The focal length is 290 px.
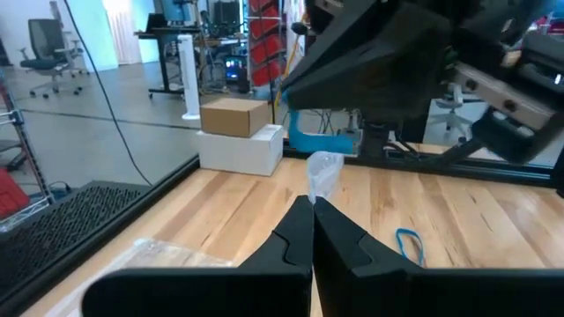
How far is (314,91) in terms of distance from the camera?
0.484 feet

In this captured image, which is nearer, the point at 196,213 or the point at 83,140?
the point at 196,213

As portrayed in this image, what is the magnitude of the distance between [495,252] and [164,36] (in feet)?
13.55

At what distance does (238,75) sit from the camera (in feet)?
12.76

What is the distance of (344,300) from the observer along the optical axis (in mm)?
65

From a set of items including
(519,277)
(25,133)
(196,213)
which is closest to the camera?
(519,277)

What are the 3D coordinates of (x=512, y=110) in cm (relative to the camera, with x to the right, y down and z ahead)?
(10.9, -2.4, 13.4)

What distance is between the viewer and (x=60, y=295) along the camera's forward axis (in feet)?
1.05

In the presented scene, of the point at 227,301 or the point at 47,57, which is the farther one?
the point at 47,57

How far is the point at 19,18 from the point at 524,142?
595.4 centimetres

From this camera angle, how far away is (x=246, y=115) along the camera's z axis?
540 millimetres

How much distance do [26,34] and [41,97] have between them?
918mm

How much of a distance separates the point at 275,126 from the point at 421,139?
22.75 inches

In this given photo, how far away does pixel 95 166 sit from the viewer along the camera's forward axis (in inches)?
91.62

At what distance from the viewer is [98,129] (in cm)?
312.7

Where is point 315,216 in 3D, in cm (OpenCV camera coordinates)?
(0.9, 1.7, 8.7)

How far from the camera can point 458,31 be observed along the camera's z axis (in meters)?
0.15

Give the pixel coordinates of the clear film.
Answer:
(323,174)
